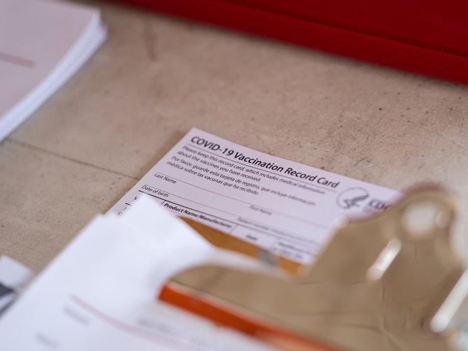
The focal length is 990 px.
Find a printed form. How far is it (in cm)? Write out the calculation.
Location: (255, 195)
Opposite edges: (144, 176), (385, 208)
Size in the image = √((385 - 144)² + (208 - 176)²) = 243 px
Real size ≈ 10.2 cm
Depth = focal length × real size / size in the image = 990 × 10.2 / 243 = 41.6 cm
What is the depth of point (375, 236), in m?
0.35
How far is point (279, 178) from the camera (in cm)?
42.3
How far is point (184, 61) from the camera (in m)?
0.50
